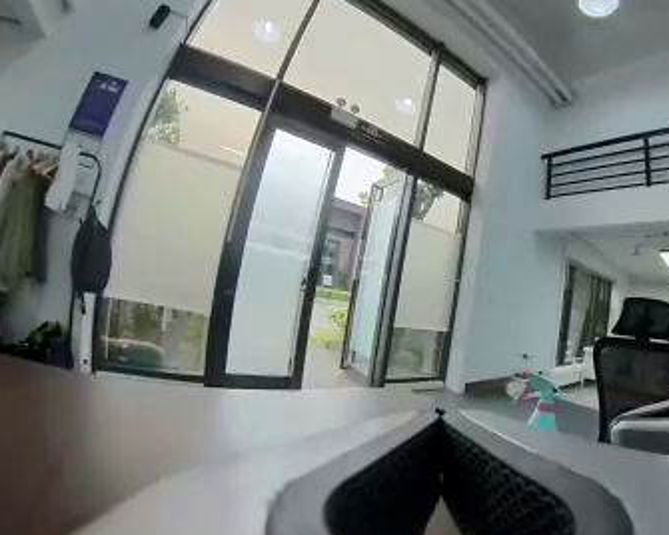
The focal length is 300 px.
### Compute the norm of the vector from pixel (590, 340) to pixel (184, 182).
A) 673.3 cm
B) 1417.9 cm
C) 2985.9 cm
A) 673.3 cm

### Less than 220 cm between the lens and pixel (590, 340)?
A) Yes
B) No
B) No

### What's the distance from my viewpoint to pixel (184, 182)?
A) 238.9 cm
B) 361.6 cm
A) 238.9 cm

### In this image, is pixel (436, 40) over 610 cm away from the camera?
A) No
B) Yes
A) No

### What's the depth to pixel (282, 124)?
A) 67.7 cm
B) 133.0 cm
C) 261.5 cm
C) 261.5 cm

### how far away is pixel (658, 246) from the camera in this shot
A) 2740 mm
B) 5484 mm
A) 2740 mm

